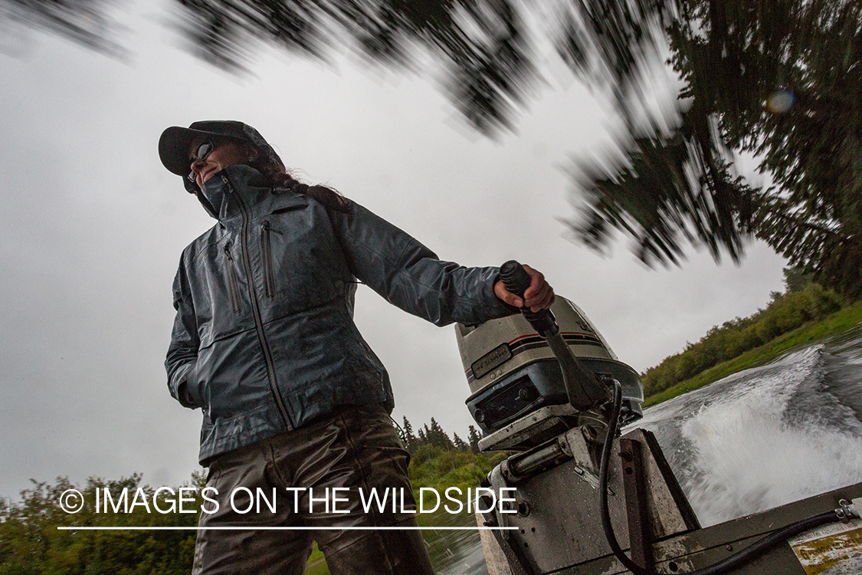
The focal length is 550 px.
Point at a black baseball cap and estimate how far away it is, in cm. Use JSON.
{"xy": [206, 129], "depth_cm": 149.9}
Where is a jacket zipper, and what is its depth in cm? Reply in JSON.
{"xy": [257, 312], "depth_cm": 118.9}
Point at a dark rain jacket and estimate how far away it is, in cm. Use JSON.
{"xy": [295, 307], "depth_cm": 117.9}
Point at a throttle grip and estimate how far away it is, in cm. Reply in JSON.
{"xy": [518, 289], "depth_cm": 103.0}
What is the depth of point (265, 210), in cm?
134.1
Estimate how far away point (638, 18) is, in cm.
89.5
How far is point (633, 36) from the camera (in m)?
0.91
